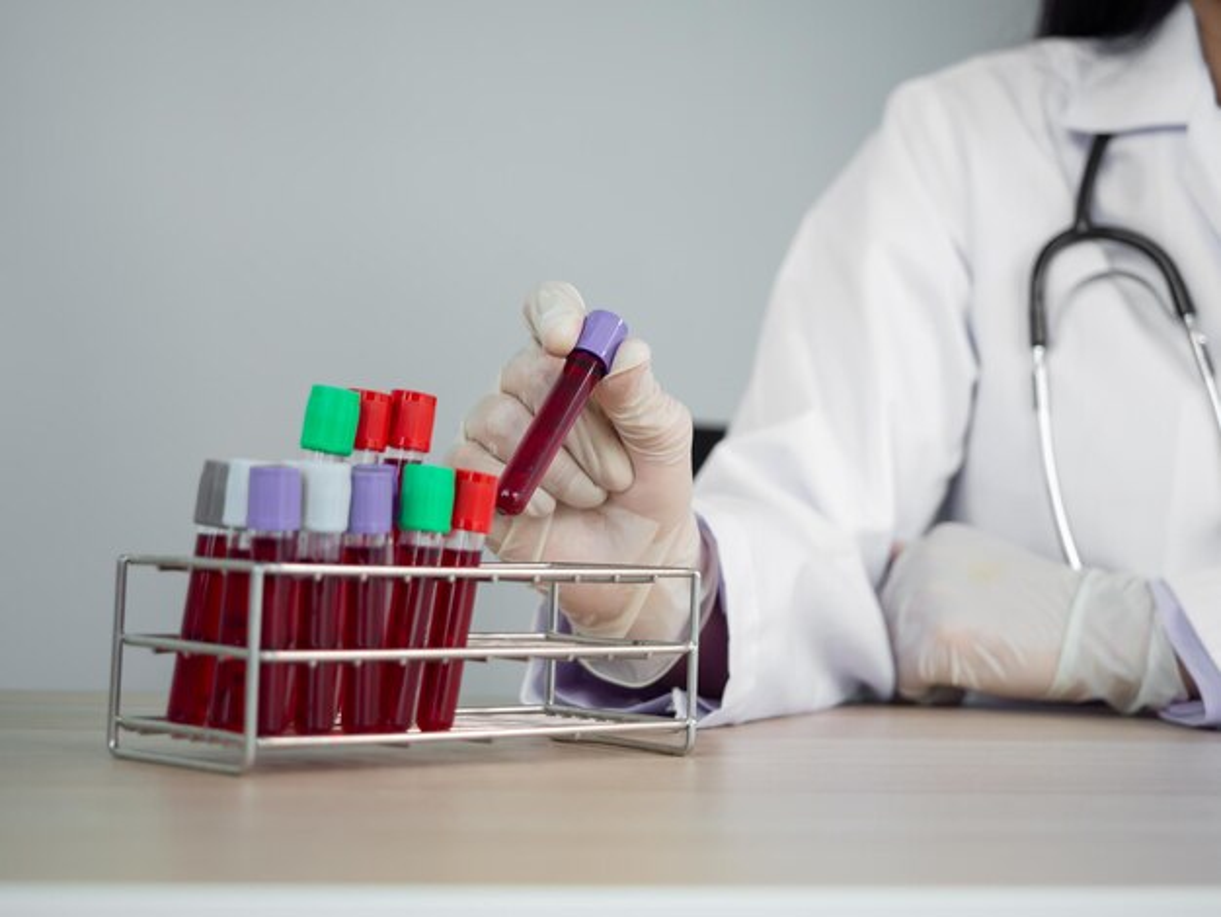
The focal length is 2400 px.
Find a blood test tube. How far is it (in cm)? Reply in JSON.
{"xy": [320, 592], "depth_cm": 87.6}
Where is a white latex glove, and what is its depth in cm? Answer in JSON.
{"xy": [593, 475], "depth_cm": 107.6}
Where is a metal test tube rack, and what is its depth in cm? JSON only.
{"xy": [476, 648], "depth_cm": 90.1}
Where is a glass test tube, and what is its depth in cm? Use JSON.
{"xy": [416, 590], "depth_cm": 90.3}
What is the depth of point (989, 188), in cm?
159.8
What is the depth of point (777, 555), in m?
1.296
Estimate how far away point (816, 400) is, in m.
1.535
